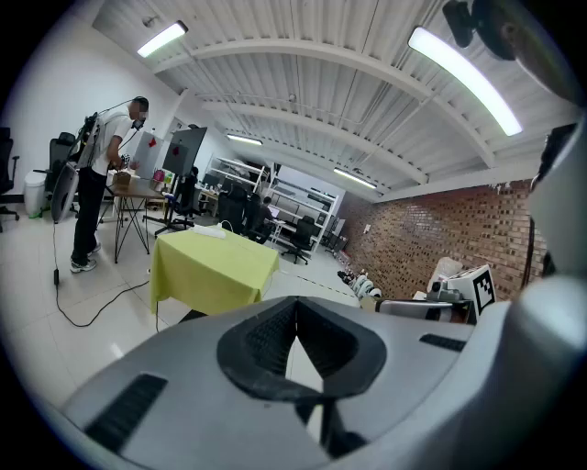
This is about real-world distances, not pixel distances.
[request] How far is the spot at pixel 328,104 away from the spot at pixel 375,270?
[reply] 341 cm
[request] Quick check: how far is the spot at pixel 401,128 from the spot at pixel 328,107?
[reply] 118 cm
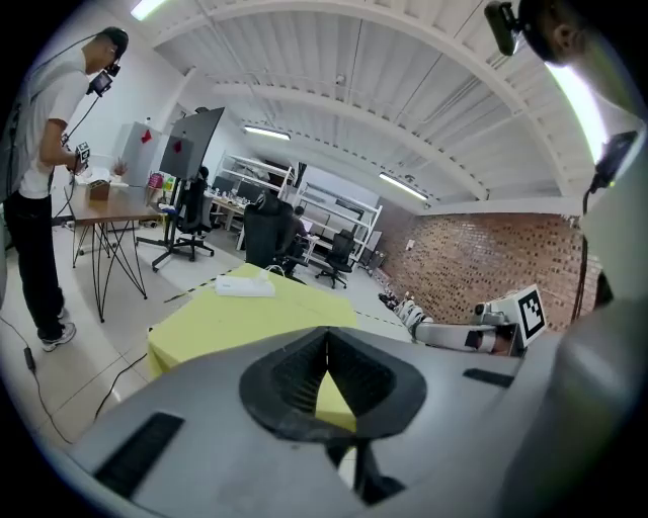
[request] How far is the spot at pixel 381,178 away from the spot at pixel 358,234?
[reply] 192 cm
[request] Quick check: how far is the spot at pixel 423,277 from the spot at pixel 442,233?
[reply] 108 cm
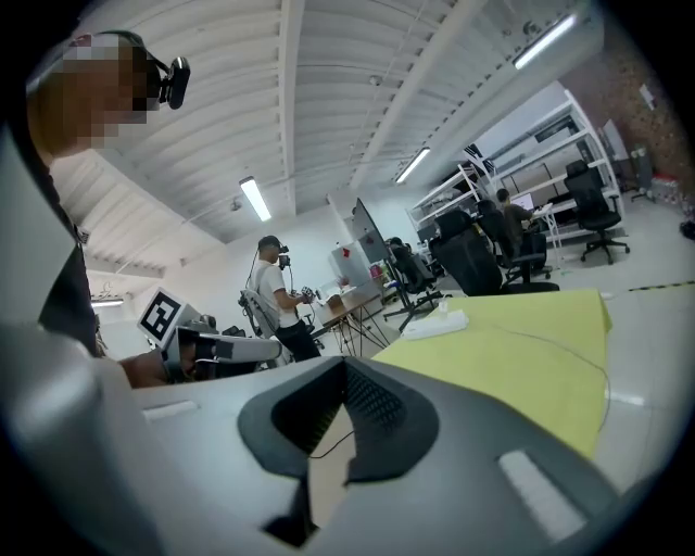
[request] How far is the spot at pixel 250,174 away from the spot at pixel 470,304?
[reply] 282 cm
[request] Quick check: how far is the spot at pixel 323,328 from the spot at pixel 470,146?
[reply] 737 cm
